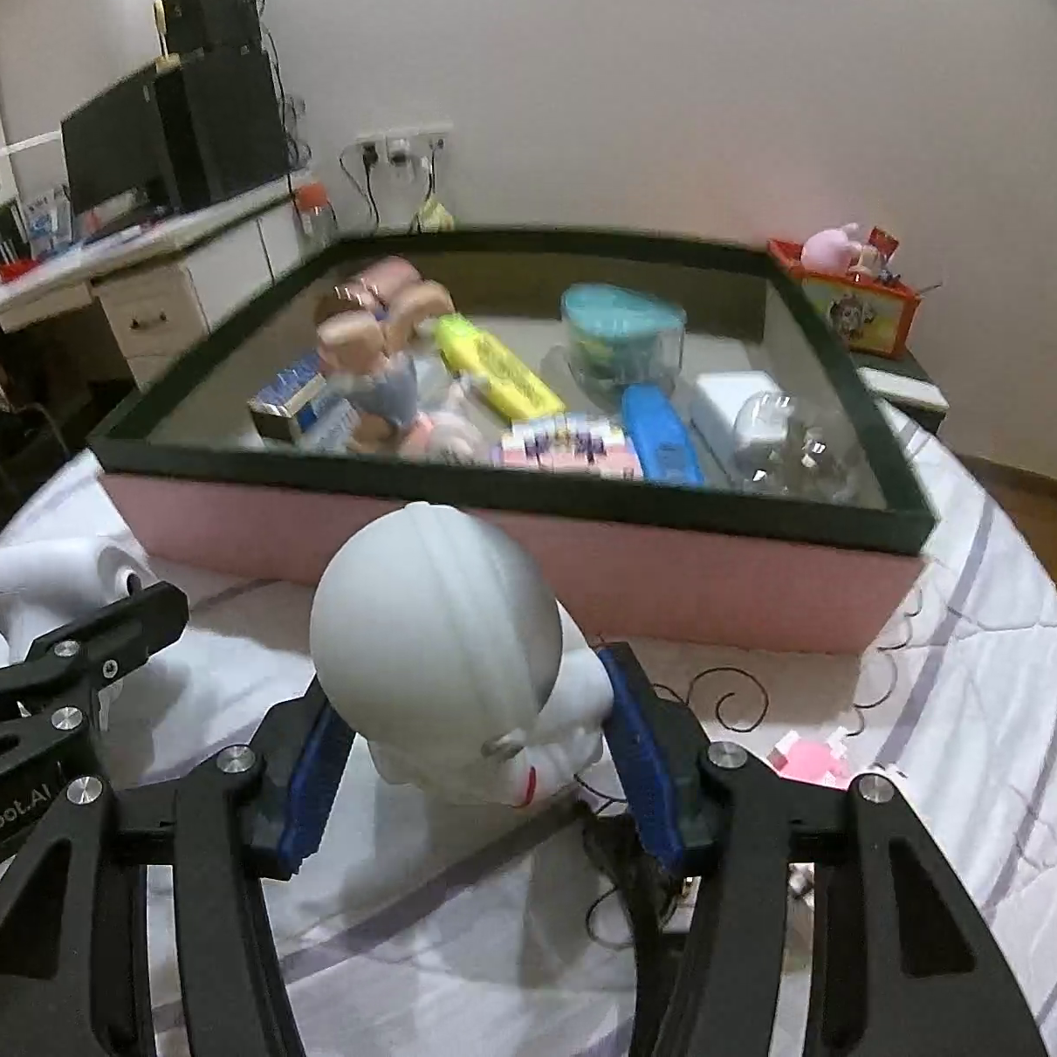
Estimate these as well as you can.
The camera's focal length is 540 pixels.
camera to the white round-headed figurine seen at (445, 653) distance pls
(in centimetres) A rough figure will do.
7 cm
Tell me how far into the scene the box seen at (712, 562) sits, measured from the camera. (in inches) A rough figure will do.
5 in
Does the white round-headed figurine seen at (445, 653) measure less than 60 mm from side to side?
Yep
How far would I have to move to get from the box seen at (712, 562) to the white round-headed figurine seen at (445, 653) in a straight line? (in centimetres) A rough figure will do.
8 cm
